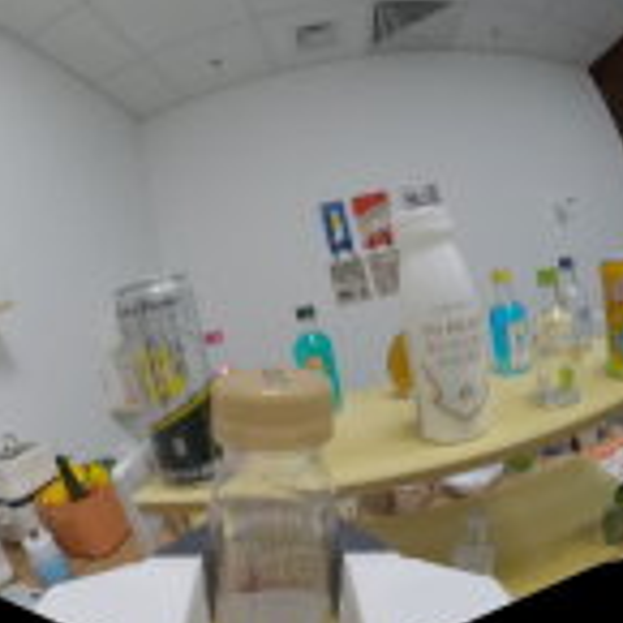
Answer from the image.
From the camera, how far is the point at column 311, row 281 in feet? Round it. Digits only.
7

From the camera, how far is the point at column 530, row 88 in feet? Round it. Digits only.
6

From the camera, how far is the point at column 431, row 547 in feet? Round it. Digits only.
1

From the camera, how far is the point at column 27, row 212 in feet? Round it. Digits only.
3

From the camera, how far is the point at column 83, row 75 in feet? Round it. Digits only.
5

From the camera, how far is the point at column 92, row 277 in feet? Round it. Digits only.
4

